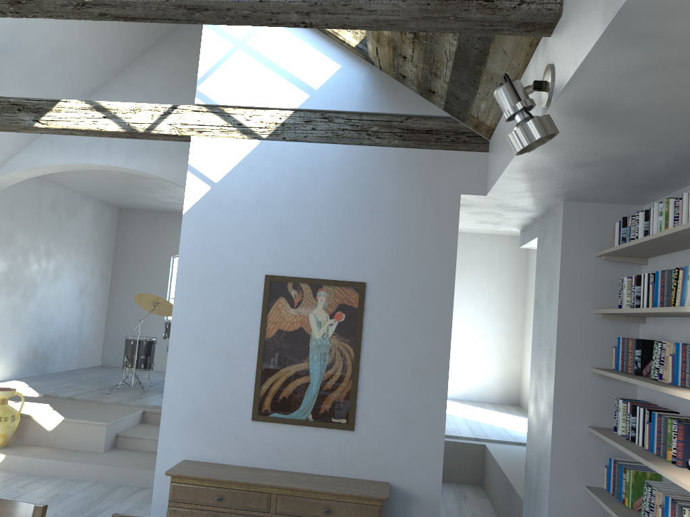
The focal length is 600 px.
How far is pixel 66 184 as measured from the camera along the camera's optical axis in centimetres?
910

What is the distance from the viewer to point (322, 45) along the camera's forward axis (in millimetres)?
4492

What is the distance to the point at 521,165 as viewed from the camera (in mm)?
3394

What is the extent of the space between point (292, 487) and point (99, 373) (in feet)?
23.6

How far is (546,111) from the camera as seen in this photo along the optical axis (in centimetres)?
252

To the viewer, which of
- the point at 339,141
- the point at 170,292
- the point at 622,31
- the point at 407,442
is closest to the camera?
the point at 622,31

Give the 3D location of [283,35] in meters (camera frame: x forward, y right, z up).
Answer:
(4.53, -0.47, 1.69)

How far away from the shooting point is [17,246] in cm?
843

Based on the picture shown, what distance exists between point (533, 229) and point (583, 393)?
1583 mm

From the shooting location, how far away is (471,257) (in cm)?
1060

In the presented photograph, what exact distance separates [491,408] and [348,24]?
813 cm

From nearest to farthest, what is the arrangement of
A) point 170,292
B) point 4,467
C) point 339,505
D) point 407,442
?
1. point 339,505
2. point 407,442
3. point 4,467
4. point 170,292

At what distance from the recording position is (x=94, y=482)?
5.86 metres

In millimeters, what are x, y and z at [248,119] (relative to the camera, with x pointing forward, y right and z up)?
(4506, -729, 1049)

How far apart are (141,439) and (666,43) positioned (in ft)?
20.8

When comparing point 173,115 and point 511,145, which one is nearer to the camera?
point 511,145

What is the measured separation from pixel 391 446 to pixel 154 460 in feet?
10.6

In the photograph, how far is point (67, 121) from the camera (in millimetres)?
4648

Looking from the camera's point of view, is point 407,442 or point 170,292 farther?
point 170,292

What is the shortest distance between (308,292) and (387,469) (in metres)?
1.35

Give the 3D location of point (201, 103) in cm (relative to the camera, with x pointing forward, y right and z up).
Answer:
(454, -109, 118)

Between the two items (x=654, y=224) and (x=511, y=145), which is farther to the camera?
(x=654, y=224)

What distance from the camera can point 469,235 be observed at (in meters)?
10.6
